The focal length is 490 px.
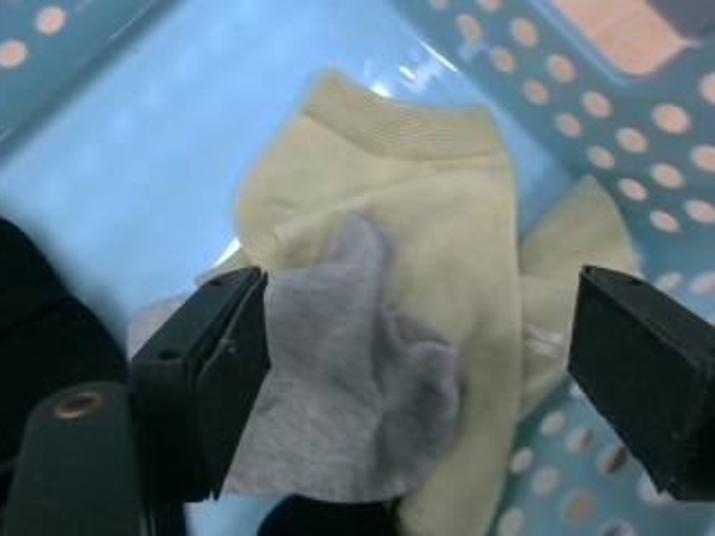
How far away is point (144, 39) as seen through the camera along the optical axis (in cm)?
16.5

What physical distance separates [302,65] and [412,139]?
0.047m

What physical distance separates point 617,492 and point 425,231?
0.089 metres

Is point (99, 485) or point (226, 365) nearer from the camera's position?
point (99, 485)

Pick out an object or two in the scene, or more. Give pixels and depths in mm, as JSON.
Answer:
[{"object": "pale yellow sock", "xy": [425, 190], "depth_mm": 158}, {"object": "smaller grey sock", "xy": [347, 369], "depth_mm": 124}]

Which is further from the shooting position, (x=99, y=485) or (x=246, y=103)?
(x=246, y=103)

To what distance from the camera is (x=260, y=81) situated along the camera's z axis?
0.168 meters

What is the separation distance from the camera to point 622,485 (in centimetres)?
10.9

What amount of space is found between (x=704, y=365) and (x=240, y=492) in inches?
4.68

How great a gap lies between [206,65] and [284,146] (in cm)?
3.9

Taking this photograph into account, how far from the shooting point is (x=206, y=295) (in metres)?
0.087

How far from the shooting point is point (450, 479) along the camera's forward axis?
14.2 cm

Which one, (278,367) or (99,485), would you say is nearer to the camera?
(99,485)

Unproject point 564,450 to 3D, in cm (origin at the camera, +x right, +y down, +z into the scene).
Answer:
(5.8, 5.1, 13.3)

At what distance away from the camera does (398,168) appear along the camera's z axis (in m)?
0.165

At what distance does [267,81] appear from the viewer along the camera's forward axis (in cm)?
16.8

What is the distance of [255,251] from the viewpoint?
16.0 cm

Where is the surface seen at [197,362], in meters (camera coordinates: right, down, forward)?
(-0.022, 0.013, 0.069)
